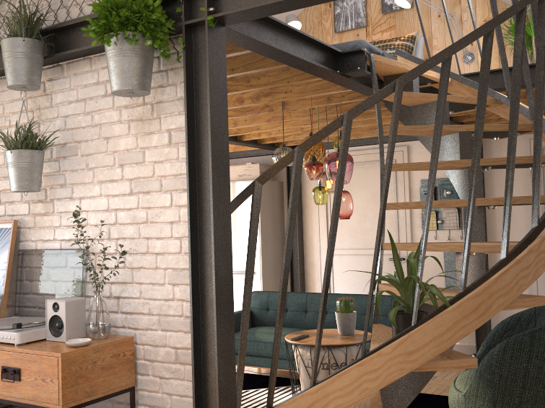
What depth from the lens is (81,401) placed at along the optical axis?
2.72 m

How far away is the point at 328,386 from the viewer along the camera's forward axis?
266 centimetres

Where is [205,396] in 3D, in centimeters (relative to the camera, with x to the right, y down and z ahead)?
(-29, 83, 277)

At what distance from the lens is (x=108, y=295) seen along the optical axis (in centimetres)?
313

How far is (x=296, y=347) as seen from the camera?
4633 millimetres

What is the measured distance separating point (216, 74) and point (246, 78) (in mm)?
1595

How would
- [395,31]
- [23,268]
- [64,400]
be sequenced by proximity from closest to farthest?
[64,400] < [23,268] < [395,31]

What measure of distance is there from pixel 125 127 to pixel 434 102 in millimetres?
2006

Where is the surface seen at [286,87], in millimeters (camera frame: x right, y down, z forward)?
(106, -854, 4676)

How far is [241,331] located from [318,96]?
8.30 ft

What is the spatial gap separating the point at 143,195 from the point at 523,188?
190 inches

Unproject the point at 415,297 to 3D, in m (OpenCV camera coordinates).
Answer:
(0.60, 0.39, 2.70)

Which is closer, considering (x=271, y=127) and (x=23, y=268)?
(x=23, y=268)

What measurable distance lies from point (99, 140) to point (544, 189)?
193 inches

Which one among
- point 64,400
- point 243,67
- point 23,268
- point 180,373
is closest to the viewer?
point 64,400

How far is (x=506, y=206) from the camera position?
2.82 metres

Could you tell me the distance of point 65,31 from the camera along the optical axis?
10.7 feet

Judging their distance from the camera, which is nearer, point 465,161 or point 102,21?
point 102,21

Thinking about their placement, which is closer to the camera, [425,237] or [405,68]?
[425,237]

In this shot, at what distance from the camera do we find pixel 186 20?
9.17 ft

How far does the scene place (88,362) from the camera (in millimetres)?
2763

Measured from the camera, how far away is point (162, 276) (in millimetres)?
2956

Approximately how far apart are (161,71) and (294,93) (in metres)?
1.81
